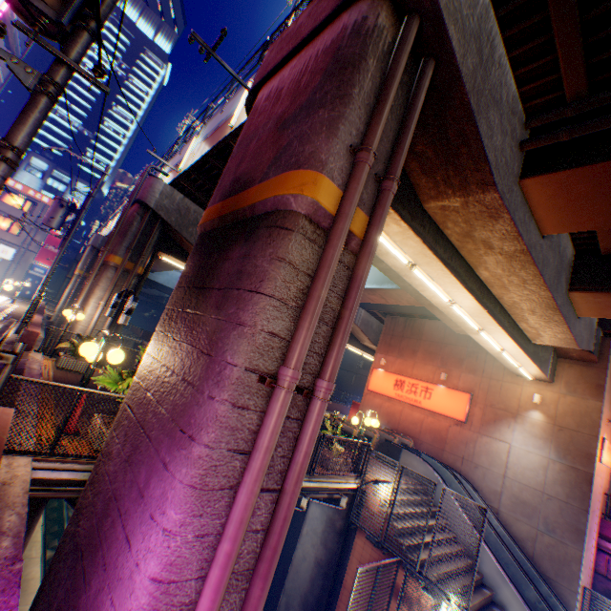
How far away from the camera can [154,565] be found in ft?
8.98

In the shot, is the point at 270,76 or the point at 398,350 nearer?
the point at 270,76

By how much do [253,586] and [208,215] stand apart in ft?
16.5

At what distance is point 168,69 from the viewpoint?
71.1 m

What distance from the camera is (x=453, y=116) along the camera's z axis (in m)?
4.77

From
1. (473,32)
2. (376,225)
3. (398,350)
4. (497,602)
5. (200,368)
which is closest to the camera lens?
(200,368)

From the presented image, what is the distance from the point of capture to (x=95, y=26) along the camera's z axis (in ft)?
12.6

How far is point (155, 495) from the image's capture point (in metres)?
3.04

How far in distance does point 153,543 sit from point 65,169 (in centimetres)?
7925

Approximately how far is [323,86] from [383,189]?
1540 mm

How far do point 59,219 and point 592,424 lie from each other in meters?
27.1

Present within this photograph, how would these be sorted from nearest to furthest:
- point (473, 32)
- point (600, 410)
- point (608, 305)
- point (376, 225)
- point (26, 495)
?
point (376, 225) → point (26, 495) → point (473, 32) → point (608, 305) → point (600, 410)

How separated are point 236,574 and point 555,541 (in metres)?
16.3

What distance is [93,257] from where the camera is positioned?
3144 centimetres

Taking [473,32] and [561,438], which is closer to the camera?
[473,32]

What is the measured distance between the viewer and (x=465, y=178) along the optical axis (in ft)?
18.0

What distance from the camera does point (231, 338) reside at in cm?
323

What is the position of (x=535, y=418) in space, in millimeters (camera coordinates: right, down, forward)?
(11074, 5456, 14734)

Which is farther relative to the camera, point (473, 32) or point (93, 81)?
point (473, 32)

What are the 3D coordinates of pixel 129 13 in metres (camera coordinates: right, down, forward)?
(-37.84, -62.65, 65.62)

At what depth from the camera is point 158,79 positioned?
70000 mm

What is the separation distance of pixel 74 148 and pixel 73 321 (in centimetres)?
6743

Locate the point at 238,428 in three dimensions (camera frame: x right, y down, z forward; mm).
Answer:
(-681, 1242, 3092)
